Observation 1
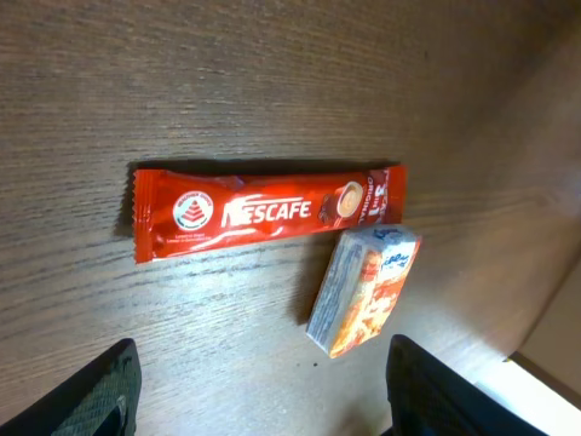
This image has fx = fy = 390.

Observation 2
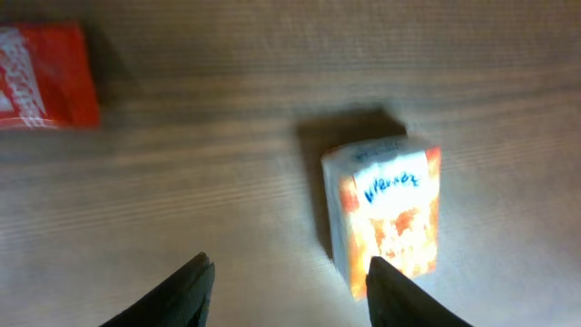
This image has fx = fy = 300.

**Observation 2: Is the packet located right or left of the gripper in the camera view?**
Left.

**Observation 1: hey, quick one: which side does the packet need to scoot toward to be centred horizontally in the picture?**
Right.

